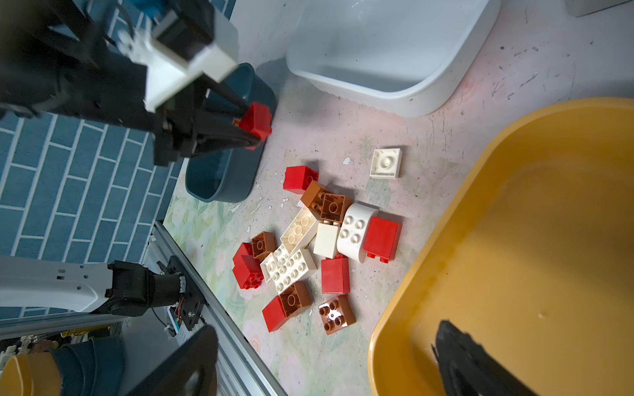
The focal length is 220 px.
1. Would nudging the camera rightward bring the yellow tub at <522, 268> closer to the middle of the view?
Yes
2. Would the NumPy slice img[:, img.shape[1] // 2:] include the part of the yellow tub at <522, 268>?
Yes
